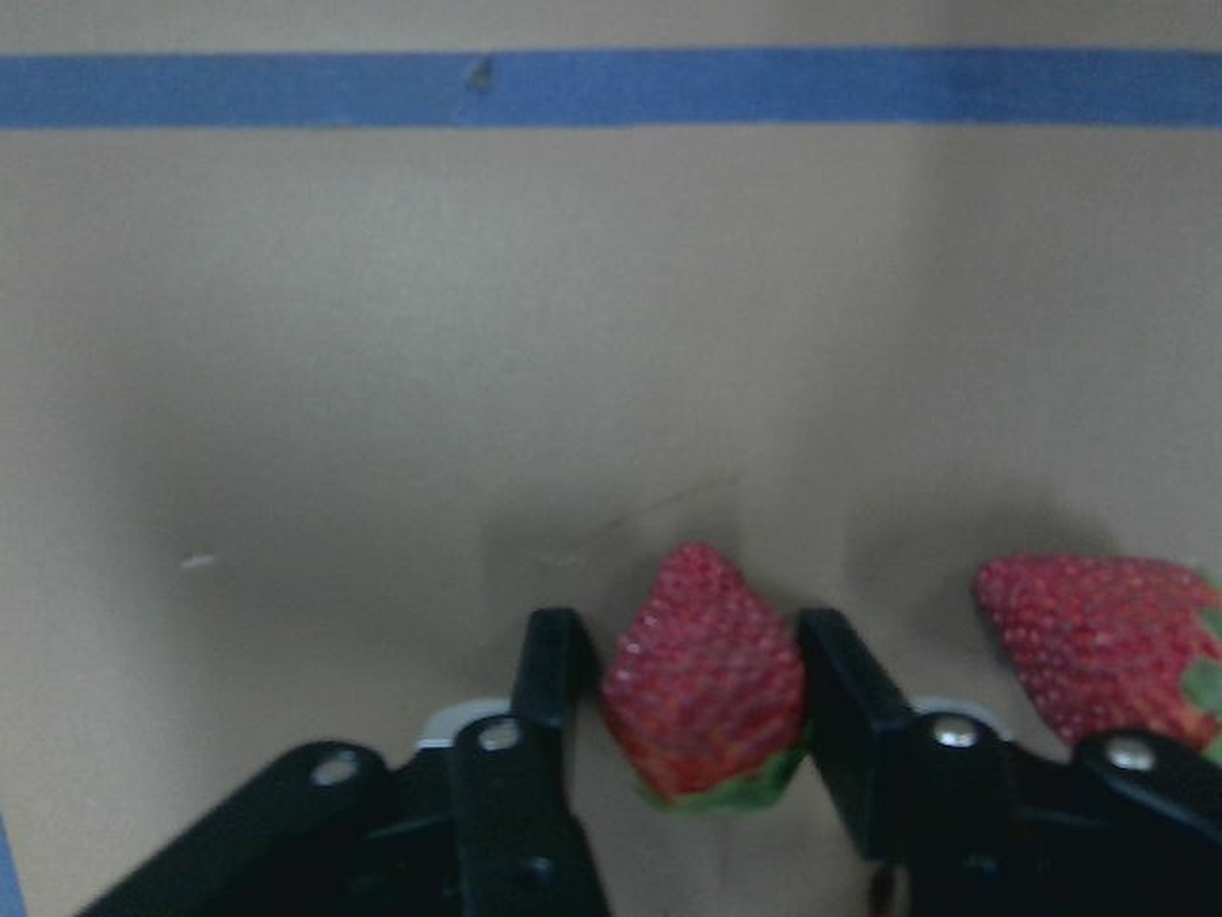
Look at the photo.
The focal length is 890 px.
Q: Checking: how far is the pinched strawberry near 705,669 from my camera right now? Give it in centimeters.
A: ~12.5 cm.
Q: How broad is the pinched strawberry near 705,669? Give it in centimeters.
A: ~2.9 cm.
